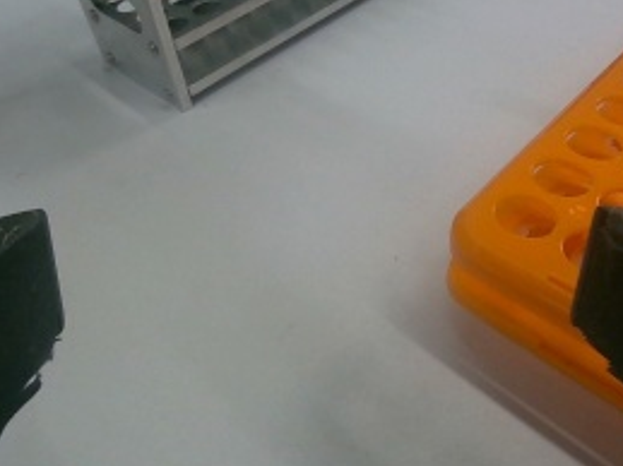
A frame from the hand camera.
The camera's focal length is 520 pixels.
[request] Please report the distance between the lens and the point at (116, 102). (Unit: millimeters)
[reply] 321mm.
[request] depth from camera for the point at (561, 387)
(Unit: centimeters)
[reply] 18.1cm.
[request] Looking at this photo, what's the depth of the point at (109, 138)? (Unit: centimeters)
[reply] 29.6cm.
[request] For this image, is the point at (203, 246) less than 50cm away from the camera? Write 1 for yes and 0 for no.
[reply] 1
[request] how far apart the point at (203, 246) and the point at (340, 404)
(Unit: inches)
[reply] 3.8in.
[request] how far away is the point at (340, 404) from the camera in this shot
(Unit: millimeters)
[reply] 182mm.
